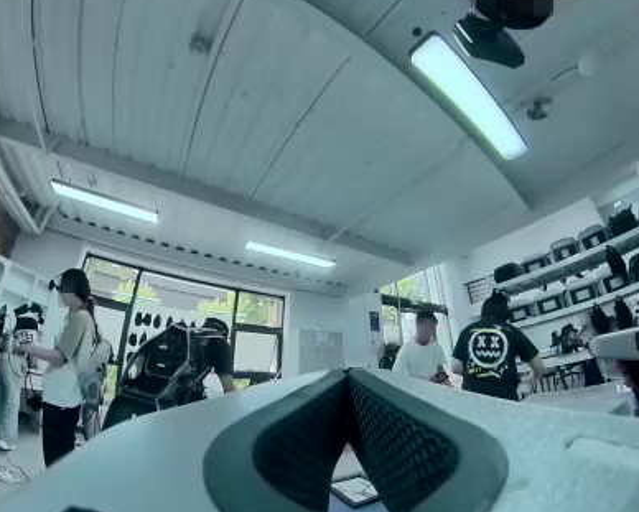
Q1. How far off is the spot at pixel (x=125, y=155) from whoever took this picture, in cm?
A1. 204.4

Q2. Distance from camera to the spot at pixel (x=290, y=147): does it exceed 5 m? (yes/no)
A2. No

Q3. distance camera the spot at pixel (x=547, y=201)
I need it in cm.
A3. 221.3

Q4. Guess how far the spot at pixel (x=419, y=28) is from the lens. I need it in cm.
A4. 106.8

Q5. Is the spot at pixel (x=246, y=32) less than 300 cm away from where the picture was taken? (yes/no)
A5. Yes

